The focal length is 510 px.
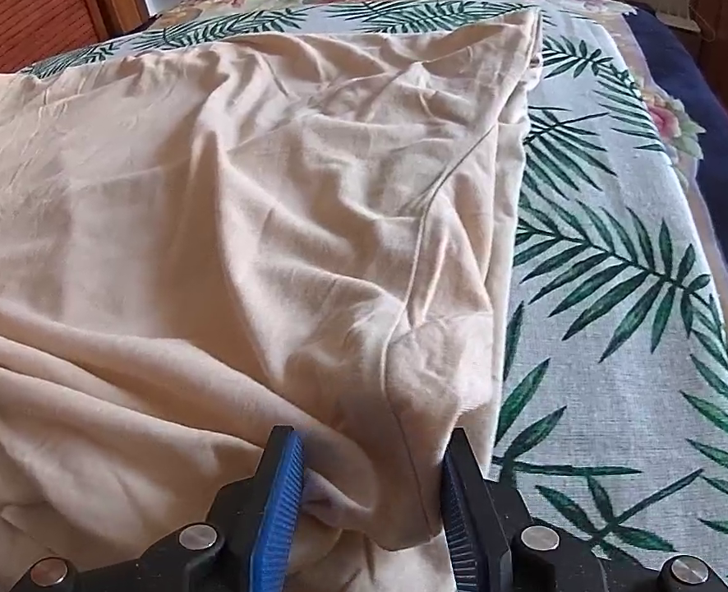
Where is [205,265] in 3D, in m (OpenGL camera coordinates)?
(-0.058, 0.011, -0.180)

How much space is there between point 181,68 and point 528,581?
357 millimetres

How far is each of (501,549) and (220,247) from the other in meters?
0.141

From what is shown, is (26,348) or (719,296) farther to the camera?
(719,296)

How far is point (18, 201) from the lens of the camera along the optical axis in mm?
241

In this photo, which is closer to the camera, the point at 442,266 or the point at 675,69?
the point at 442,266

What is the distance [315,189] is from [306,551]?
0.139 m

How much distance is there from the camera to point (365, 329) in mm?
140

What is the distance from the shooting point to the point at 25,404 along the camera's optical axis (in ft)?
0.473

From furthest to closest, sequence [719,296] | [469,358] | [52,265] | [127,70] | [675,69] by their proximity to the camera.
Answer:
[675,69] > [719,296] > [127,70] > [52,265] > [469,358]

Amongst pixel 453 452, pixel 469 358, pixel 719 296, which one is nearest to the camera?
pixel 453 452

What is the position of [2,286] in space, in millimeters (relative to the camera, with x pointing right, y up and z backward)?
(-164, 6, -190)

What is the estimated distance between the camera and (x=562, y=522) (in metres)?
0.127

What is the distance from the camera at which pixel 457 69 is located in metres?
0.254

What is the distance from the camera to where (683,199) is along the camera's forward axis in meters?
0.203

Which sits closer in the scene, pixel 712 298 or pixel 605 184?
pixel 712 298

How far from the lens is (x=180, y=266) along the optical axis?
0.602 ft

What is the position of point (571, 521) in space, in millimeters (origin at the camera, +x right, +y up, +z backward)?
(59, -64, -127)

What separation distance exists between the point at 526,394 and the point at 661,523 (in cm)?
6.1

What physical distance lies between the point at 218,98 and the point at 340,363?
0.203 m

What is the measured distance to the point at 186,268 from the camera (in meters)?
0.182

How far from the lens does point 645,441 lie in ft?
0.454

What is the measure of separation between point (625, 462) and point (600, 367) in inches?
1.38
